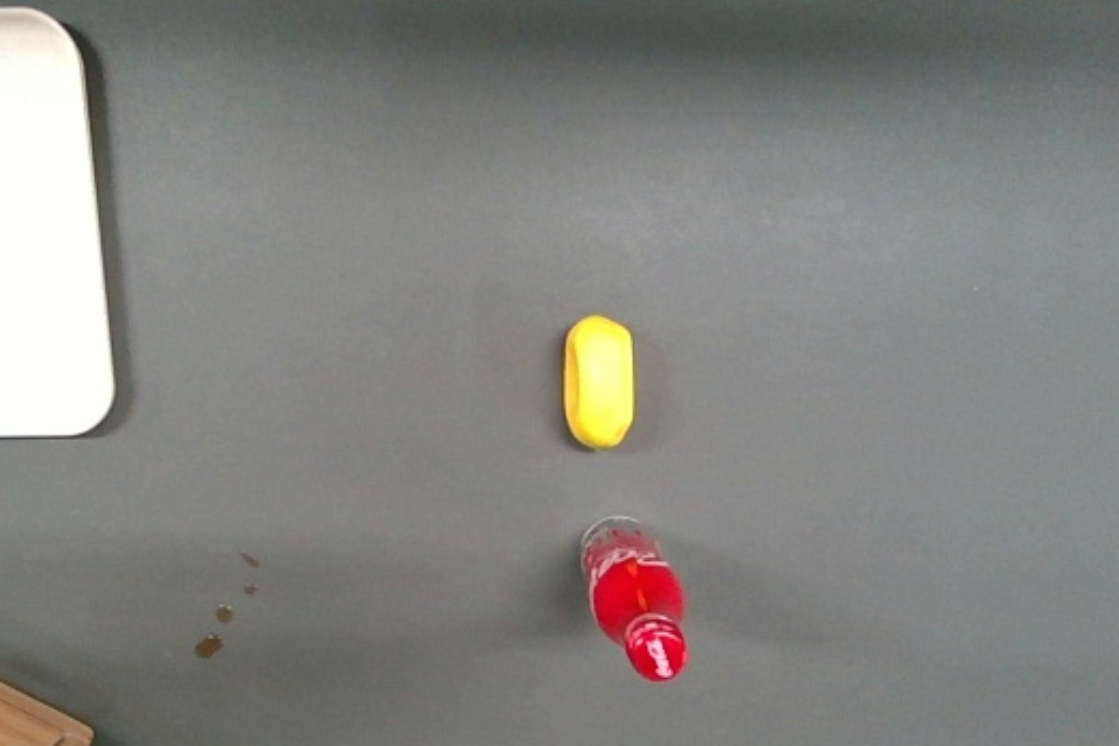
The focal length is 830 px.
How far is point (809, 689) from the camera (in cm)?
58.3
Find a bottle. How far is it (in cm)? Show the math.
Location: (631, 582)
Endpoints: (598, 623), (674, 575)
Size in pixels = √((674 − 598)² + (623 − 575)²) = 90 px
True size ≈ 5.0 cm
Depth = focal length × true size / size in pixels = 830 × 5.0 / 90 = 46.1 cm
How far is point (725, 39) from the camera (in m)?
0.508
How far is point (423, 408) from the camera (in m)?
0.553
